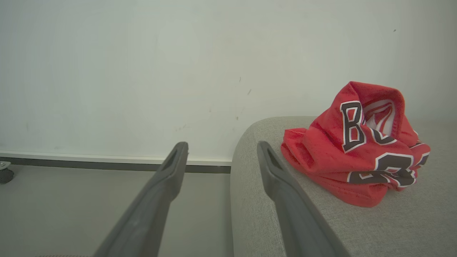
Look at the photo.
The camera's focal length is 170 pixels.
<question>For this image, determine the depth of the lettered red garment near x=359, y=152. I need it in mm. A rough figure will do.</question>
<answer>191</answer>
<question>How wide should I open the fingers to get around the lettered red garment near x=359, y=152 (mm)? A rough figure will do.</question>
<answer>122</answer>
